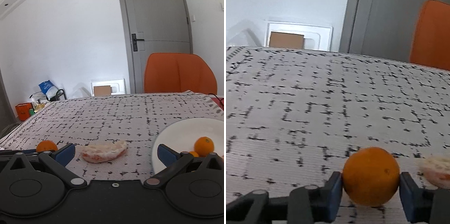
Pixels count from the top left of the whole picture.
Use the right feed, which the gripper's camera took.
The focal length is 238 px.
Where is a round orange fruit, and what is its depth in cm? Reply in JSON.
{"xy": [370, 176], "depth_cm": 13.8}
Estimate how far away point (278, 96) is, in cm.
27.3
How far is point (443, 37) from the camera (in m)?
0.700
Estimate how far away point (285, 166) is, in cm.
18.4
